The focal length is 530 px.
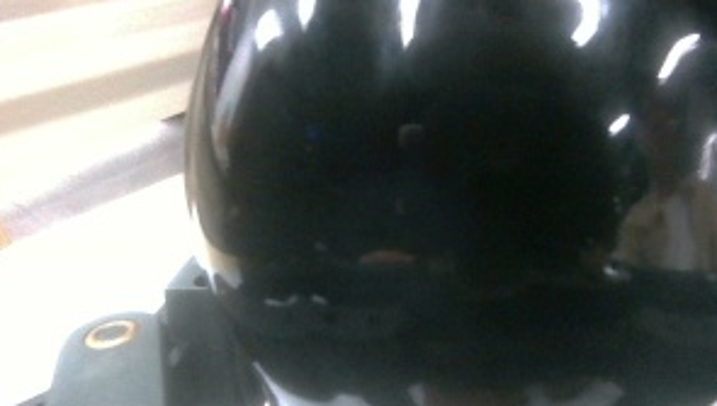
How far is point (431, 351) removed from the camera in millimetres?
60

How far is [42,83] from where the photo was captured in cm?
129.7

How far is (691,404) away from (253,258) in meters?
0.057

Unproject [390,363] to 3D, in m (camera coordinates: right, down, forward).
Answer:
(0.004, 0.019, 0.063)

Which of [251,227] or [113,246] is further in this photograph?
[113,246]

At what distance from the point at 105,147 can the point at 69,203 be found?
0.250 metres

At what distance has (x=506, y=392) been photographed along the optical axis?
6.1cm

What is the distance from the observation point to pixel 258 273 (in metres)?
0.065

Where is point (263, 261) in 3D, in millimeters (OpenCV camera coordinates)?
(-11, 7, 63)

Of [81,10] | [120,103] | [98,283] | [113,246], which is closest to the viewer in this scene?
[98,283]

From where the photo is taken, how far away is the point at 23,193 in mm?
1636

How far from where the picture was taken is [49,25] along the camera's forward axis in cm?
126.2

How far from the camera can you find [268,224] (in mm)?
61

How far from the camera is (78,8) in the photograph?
4.236ft

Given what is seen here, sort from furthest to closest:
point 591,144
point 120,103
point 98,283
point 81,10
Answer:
point 120,103 > point 81,10 > point 98,283 > point 591,144

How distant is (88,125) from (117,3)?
0.316m

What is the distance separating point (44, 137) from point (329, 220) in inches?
59.36

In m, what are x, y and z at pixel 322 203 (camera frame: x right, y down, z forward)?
(-0.004, 0.000, 0.057)

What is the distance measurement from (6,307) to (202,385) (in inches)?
11.44

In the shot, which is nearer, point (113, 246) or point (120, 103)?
point (113, 246)

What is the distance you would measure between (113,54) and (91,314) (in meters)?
1.288

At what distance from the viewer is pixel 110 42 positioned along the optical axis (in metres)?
1.376

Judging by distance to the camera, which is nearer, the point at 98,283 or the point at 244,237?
the point at 244,237
